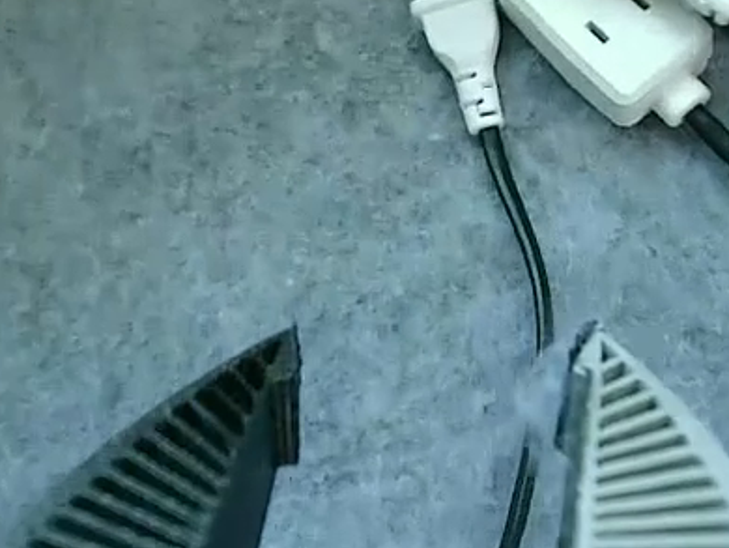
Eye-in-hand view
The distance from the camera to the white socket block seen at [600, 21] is 20.1 centimeters.
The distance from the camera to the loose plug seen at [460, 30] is 22.4 centimeters.
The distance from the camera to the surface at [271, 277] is 23.4 centimeters.
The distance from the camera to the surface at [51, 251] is 26.0 centimeters.
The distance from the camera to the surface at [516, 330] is 21.1 centimeters.
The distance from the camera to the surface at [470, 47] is 22.2 centimeters.
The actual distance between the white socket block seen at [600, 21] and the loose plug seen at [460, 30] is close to 3.9 centimeters.
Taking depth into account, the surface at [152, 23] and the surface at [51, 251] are 8.0 centimeters apart.
